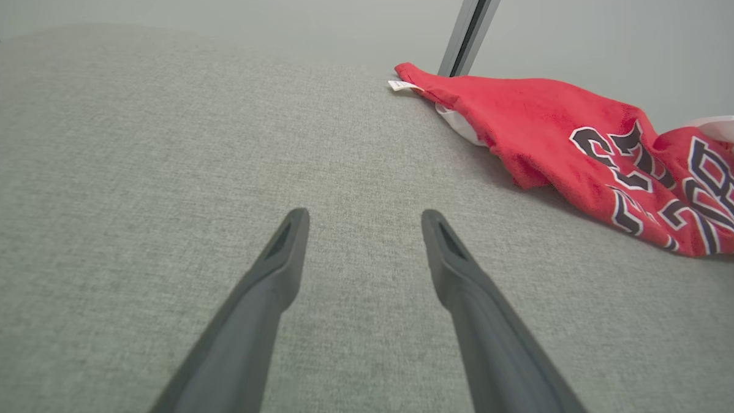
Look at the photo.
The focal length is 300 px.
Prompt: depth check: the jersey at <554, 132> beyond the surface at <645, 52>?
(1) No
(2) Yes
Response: 1

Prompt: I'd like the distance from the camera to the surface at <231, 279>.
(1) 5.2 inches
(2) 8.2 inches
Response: 1

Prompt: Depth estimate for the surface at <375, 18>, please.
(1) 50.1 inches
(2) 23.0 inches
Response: 2

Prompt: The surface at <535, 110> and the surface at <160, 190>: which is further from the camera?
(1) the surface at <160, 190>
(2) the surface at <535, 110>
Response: 2

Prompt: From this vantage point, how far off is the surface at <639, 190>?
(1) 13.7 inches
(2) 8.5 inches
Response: 2

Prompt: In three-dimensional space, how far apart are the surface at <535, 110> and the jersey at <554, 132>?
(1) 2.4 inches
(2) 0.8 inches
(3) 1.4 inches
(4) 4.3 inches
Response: 3

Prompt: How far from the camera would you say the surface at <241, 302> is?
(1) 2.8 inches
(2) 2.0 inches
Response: 1

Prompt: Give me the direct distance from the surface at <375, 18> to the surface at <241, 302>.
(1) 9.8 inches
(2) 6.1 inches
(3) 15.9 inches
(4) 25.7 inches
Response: 4

